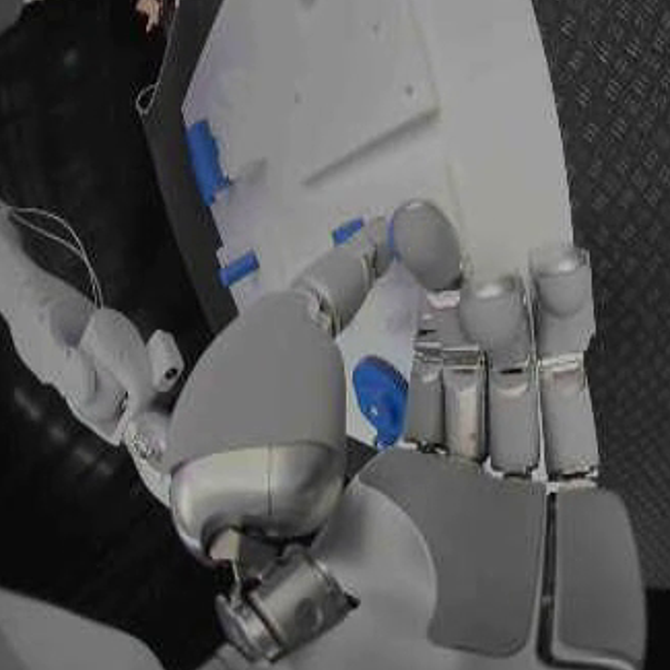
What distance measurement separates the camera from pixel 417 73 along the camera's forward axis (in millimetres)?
96

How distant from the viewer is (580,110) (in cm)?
6.3

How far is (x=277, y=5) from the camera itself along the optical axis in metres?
0.129

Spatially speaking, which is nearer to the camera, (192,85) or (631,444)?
(631,444)

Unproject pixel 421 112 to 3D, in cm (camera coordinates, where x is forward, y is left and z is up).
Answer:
(10.3, -3.6, 8.1)

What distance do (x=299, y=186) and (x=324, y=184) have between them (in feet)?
0.091

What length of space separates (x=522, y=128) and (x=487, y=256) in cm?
5.3

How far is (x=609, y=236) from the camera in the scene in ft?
0.245

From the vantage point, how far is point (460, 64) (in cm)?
8.7

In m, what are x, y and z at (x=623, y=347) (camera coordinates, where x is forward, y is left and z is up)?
(0.086, -0.139, -0.011)

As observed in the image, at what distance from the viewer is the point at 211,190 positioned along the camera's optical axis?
0.256 metres

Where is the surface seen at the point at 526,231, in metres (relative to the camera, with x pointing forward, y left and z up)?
(0.100, -0.086, 0.036)

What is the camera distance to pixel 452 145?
0.107 metres

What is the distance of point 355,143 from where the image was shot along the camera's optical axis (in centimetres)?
13.6

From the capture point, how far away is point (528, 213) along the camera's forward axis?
0.096 metres

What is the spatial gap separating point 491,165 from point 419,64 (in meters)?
0.050

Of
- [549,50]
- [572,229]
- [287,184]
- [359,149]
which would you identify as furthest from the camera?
[287,184]

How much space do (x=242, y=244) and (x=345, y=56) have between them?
22.4cm

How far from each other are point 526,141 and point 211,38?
0.935ft

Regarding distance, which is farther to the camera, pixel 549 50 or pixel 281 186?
pixel 281 186

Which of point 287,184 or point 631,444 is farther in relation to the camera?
point 287,184

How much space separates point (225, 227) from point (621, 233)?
376 millimetres

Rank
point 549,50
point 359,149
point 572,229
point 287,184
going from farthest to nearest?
point 287,184 > point 359,149 > point 572,229 > point 549,50
